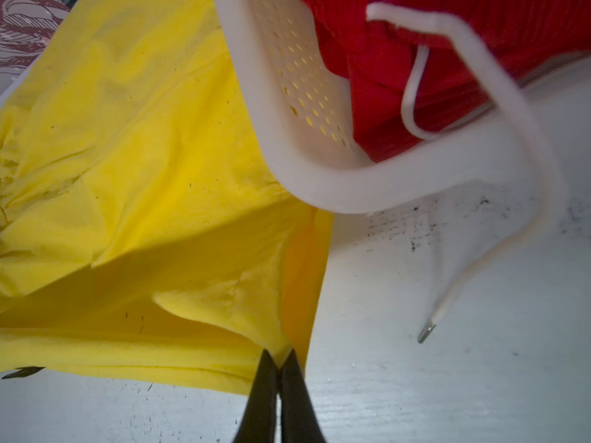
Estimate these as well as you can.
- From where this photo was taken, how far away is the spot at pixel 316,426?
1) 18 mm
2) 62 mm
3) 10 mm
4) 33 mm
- 2
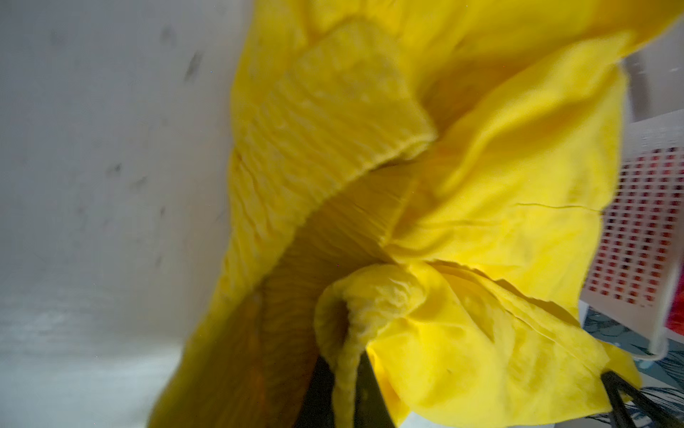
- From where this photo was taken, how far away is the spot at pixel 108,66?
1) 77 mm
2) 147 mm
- 1
